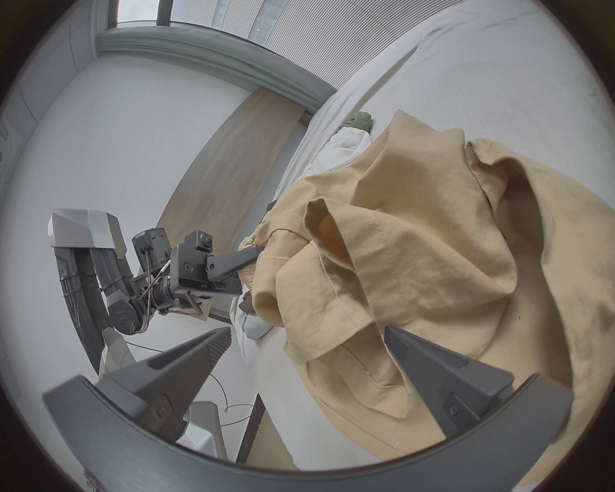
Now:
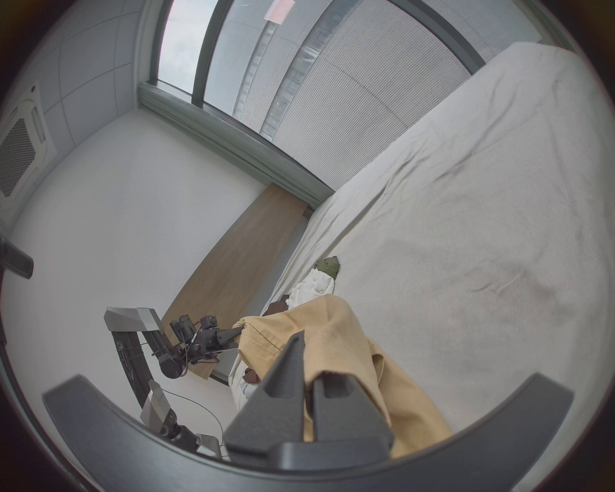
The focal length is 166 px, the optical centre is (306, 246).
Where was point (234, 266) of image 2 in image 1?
[221, 178]
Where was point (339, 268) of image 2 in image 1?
[373, 123]
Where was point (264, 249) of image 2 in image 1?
[257, 156]
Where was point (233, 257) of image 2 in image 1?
[219, 169]
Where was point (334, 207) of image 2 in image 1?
[343, 95]
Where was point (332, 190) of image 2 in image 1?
[336, 88]
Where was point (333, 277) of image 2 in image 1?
[367, 130]
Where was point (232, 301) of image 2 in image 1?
[222, 220]
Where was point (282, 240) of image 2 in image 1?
[278, 146]
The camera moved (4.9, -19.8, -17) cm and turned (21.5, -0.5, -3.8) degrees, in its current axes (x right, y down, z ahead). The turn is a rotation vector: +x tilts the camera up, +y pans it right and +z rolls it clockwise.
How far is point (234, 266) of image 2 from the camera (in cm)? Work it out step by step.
Same point in image 1: (221, 178)
Lens distortion: too large to triangulate
Estimated depth ≈ 101.5 cm
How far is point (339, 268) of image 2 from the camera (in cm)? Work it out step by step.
Same point in image 1: (373, 123)
Lens distortion: too large to triangulate
Estimated depth ≈ 52.3 cm
